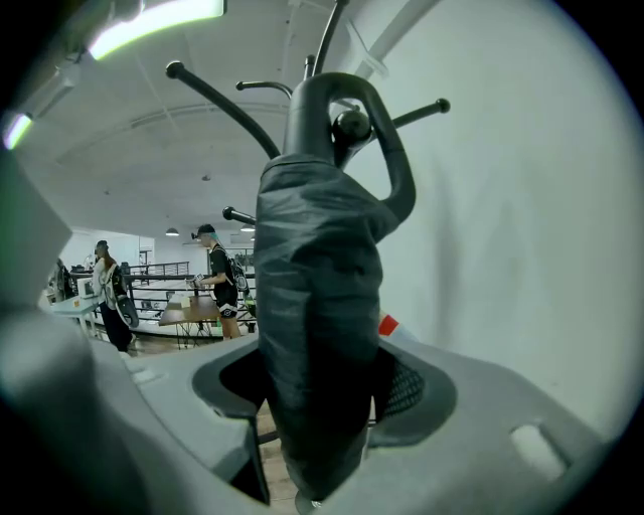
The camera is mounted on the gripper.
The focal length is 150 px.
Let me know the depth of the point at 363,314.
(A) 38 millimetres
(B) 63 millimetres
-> (B) 63 millimetres
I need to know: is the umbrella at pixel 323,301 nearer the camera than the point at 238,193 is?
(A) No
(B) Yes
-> (B) Yes
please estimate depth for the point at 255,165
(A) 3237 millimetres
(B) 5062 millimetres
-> (A) 3237 millimetres
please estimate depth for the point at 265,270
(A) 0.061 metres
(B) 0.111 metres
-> (A) 0.061 metres
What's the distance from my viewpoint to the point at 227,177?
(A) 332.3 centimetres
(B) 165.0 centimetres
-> (A) 332.3 centimetres
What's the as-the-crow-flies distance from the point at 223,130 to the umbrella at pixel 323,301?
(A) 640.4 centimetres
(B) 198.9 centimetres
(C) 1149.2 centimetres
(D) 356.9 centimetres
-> (D) 356.9 centimetres
